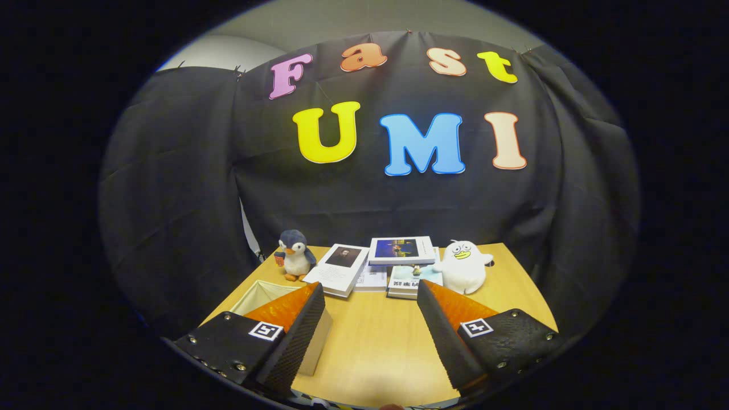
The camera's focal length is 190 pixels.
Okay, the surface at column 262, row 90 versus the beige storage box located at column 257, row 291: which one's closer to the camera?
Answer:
The beige storage box located at column 257, row 291
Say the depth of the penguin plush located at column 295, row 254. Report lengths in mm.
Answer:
609 millimeters
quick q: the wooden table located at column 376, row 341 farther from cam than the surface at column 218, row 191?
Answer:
Nope
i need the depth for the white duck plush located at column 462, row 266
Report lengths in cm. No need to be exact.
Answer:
49 centimeters
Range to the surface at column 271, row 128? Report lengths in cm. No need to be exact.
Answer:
80 centimeters
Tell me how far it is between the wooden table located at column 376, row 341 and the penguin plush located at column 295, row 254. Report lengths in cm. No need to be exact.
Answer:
42 centimeters
